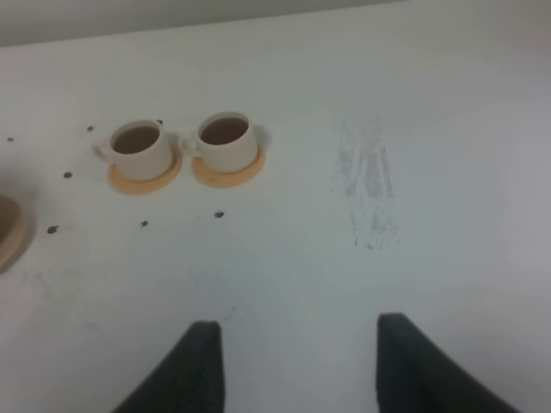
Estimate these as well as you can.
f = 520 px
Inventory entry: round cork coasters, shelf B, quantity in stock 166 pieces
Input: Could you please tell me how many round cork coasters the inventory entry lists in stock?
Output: The entry lists 166 pieces in stock.
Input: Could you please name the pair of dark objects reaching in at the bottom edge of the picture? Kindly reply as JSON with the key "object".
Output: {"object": "gripper fingers"}
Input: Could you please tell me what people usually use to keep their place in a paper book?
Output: A bookmark
Input: Distance from the white table at pixel (293, 259) to the spot at pixel (353, 178)?
Output: Around 4 inches.
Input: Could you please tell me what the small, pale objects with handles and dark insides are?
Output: Cups
Input: farther from camera: the spot at pixel (61, 68) or the spot at pixel (155, 228)?
Output: The spot at pixel (61, 68).
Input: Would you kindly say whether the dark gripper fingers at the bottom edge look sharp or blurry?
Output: Blurry
Input: Estimate how far from the lens the spot at pixel (353, 178) is.
Output: Around 19 inches.
